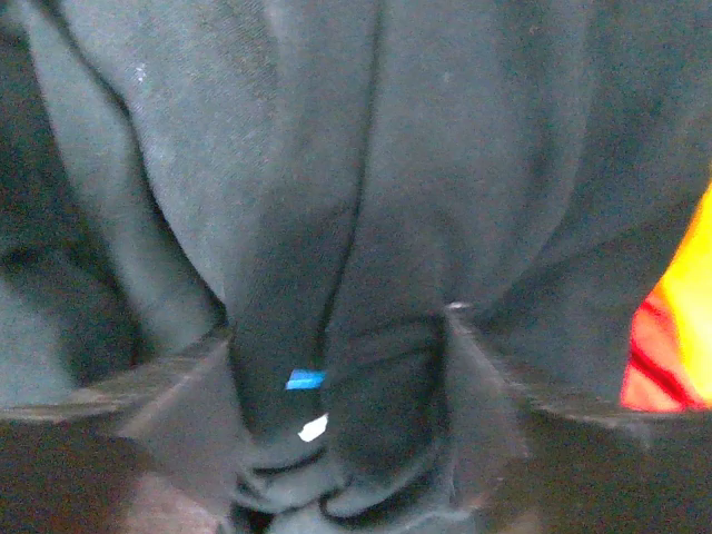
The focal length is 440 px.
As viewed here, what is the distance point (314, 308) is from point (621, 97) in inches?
3.97

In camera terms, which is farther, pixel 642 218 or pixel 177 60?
pixel 642 218

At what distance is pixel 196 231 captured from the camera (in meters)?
0.11

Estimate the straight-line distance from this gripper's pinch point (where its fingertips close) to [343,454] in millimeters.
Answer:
44

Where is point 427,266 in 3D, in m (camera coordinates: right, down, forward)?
(0.016, 0.000, 0.111)

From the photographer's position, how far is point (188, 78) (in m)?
0.10

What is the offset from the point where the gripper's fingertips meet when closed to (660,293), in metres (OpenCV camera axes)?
(0.110, -0.008, 0.004)

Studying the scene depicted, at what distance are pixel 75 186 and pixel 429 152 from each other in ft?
0.31

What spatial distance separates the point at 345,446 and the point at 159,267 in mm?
72

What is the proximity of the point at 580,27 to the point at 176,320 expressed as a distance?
133 mm

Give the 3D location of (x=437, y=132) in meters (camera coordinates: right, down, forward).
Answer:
(0.017, -0.031, 0.103)

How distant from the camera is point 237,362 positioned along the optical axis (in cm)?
9.7

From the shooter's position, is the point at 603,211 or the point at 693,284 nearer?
the point at 603,211

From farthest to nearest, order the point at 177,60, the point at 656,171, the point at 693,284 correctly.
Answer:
the point at 693,284 → the point at 656,171 → the point at 177,60

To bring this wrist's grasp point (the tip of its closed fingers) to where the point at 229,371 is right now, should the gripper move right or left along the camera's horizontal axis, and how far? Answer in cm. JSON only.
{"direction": "left", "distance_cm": 2.3}

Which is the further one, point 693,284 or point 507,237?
point 693,284

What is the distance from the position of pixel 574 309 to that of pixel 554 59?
71 millimetres

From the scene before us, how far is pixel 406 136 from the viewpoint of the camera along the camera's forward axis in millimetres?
101

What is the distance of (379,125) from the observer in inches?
3.94

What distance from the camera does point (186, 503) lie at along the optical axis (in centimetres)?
6.3

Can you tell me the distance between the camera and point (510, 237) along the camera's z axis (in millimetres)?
118

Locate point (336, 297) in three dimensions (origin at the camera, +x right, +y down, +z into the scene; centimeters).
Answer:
(-0.7, 0.8, 11.1)

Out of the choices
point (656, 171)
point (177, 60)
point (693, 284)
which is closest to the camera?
point (177, 60)

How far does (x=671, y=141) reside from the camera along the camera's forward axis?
12.0cm

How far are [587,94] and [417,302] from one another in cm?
7.0

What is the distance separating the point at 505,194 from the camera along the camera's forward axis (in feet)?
0.37

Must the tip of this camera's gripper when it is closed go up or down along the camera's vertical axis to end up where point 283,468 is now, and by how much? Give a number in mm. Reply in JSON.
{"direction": "down", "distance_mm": 39}
